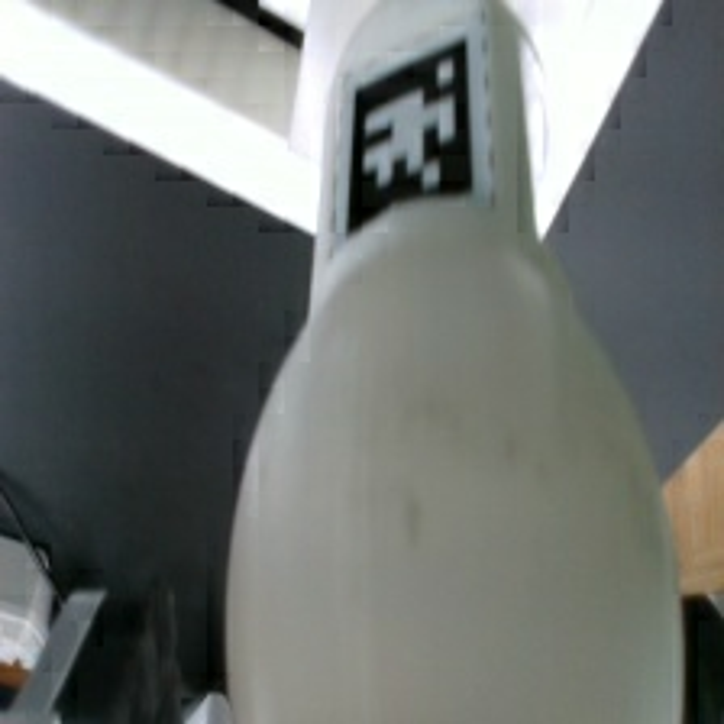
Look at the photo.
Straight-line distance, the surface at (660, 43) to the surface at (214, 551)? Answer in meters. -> 0.327
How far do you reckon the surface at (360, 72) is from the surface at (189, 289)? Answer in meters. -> 0.174
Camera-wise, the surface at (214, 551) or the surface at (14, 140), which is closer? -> surface at (14, 140)
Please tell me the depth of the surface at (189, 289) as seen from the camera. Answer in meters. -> 0.253
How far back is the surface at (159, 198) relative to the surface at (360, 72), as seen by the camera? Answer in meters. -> 0.125
